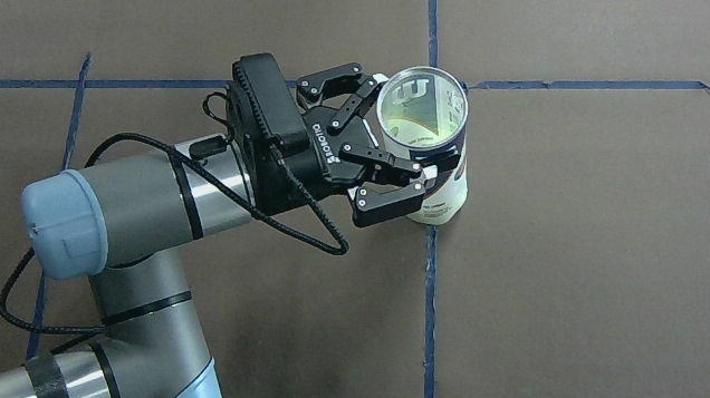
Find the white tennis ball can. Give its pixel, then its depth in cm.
(424, 112), 74.0 cm
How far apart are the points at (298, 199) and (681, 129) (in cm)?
47.1
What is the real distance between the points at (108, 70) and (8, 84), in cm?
11.5
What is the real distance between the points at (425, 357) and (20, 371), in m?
0.36
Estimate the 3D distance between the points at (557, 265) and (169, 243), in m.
0.41
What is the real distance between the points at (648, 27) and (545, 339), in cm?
39.5
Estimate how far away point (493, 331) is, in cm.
79.9
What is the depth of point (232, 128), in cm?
58.7
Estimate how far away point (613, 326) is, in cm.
79.9
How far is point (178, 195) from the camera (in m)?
0.57
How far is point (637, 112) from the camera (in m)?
0.89
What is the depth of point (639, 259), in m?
0.83
